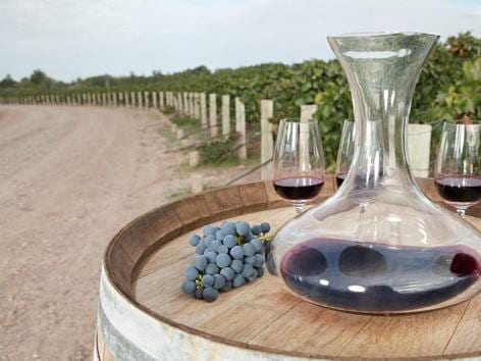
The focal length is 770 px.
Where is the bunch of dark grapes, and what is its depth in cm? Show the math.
Location: (225, 258)
Endpoints: (183, 292), (268, 223)
Span in the image = sqrt((268 - 183)^2 + (292 - 223)^2) = 109 px
Real span: about 10.4 cm
Depth = focal length * real span / span in the image = 770 * 10.4 / 109 = 73.5 cm
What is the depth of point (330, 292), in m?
0.666
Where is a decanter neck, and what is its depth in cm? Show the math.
Location: (381, 102)
Endpoints: (379, 186), (383, 35)
Span in the image = sqrt((383 - 379)^2 + (186 - 35)^2) = 151 px
Real span: about 13.6 cm
Depth = focal length * real span / span in the image = 770 * 13.6 / 151 = 69.4 cm
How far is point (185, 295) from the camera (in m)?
0.722
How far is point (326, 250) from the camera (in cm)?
70.2
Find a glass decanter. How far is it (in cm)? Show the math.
Location: (381, 204)
Endpoints: (381, 35), (381, 312)
Span in the image = 312 - 35 = 277 px
Real span: about 25.1 cm
Depth = focal length * real span / span in the image = 770 * 25.1 / 277 = 69.8 cm
